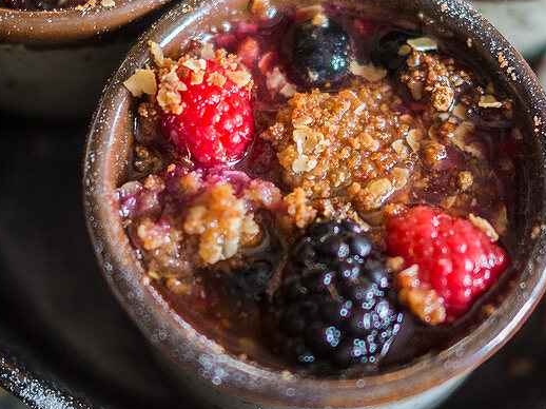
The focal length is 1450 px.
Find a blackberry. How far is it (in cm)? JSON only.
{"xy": [334, 299], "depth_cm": 23.4}
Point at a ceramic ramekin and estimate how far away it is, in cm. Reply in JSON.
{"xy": [310, 392], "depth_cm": 23.3}
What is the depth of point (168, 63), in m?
0.253
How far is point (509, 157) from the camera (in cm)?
25.4
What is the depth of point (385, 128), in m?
0.257
